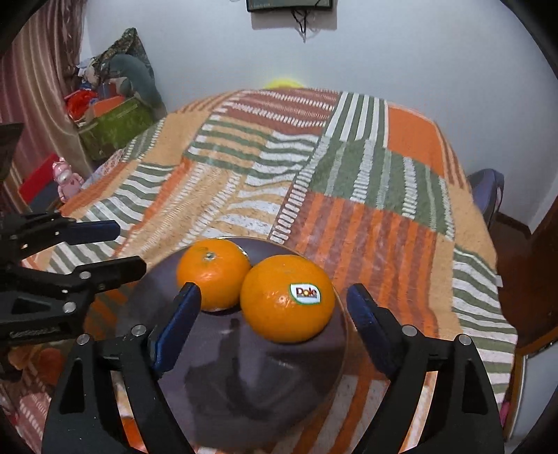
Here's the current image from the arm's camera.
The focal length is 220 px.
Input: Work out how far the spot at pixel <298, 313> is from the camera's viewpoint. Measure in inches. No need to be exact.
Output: Estimated at 5 in.
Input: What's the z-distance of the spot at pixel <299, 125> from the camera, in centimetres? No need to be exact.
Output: Approximately 33 cm.
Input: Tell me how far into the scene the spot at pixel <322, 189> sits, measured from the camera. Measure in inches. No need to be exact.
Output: I'd estimate 10 in.
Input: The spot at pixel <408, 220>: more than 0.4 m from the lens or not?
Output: no
